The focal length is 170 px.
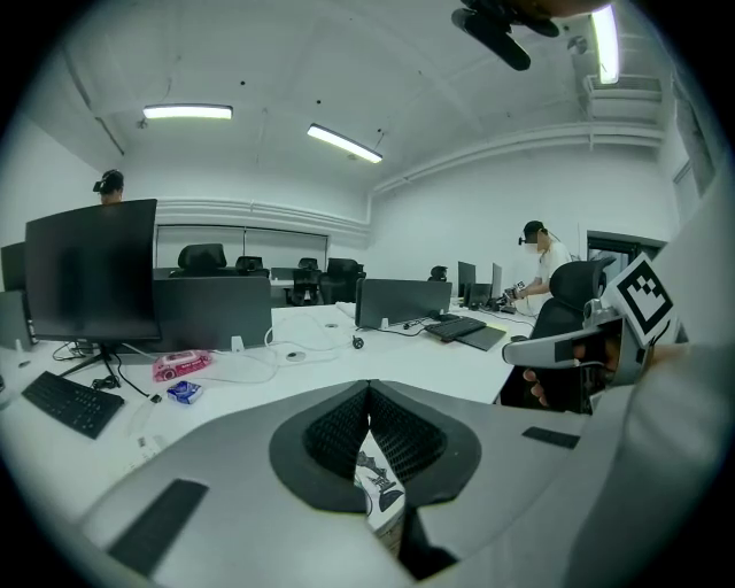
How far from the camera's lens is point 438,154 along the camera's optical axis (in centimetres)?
240.3

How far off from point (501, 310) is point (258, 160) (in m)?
4.134

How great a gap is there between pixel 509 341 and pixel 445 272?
1.678 meters

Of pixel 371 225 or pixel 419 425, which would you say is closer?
pixel 419 425

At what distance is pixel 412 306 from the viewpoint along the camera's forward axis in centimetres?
97.8

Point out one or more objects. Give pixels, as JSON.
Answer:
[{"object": "book", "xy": [380, 487]}]

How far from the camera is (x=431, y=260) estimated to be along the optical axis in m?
2.756

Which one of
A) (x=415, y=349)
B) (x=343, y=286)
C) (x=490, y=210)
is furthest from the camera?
(x=490, y=210)

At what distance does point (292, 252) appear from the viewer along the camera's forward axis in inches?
137.35

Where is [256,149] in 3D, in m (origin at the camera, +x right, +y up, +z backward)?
(-1.874, 2.531, -2.200)

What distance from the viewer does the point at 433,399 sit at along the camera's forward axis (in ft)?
0.249

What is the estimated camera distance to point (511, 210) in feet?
5.718

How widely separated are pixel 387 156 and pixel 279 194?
212.9 centimetres

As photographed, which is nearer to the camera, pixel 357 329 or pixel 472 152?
pixel 357 329

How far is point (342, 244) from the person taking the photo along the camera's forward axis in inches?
153.96

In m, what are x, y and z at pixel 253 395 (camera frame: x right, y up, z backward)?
(-0.257, -0.233, -0.328)

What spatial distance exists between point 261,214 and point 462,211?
3.278 m

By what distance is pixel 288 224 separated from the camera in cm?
296.8
